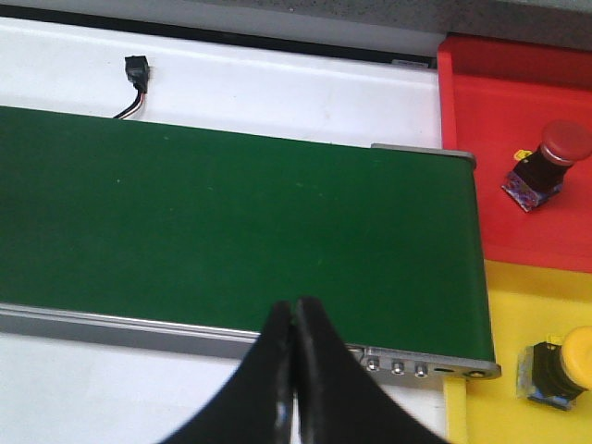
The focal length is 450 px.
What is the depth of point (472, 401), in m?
0.319
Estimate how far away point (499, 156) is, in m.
0.431
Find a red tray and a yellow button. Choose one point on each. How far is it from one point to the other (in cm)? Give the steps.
Red tray: pixel (504, 90), depth ≈ 47.4 cm
Yellow button: pixel (576, 351), depth ≈ 26.6 cm
Gap across the image ≈ 21.3 cm
Depth gap = 47.4 - 26.6 = 20.8 cm
Distance = sqrt(gap across the image^2 + depth gap^2) = sqrt(21.3^2 + 20.8^2) = 29.8 cm
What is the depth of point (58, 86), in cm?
45.4
